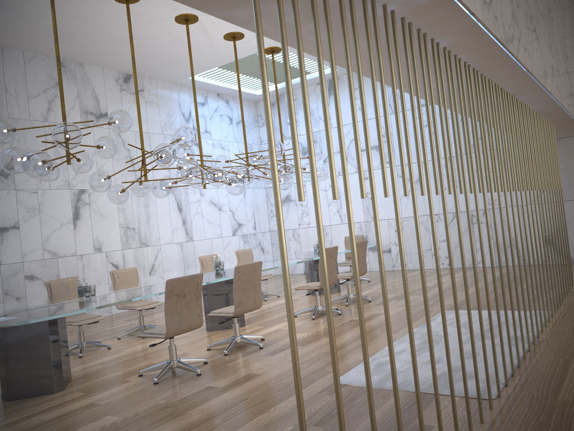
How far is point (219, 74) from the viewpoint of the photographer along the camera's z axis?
11745 millimetres

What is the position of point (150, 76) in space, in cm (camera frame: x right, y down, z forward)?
(-304, -309, 1107)

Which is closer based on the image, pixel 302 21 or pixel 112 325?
pixel 302 21

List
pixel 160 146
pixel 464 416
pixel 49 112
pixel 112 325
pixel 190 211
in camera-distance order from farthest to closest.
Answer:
pixel 190 211, pixel 49 112, pixel 112 325, pixel 160 146, pixel 464 416

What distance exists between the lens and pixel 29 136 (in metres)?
8.84

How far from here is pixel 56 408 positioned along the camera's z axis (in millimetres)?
4391

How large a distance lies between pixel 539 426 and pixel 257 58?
9.50m

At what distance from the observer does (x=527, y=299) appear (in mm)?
6843

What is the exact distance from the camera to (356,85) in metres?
12.4

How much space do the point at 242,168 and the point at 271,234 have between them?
7114mm

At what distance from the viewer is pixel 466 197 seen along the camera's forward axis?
3.38 meters

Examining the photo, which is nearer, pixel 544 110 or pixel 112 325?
pixel 544 110

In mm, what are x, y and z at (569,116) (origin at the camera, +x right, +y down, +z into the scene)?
(4090, -1434, 7203)

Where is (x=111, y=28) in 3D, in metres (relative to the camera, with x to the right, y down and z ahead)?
(-2.97, -3.15, 8.39)

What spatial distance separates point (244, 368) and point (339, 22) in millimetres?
3505

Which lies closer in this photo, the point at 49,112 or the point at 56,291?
the point at 56,291

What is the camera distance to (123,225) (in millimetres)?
10229

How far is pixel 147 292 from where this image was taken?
17.4 ft

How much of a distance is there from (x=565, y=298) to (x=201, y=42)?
7.46m

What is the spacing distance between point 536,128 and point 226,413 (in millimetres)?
4874

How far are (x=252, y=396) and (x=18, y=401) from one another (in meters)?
2.35

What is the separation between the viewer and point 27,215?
8661 mm

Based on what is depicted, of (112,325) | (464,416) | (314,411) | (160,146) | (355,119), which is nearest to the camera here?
(355,119)
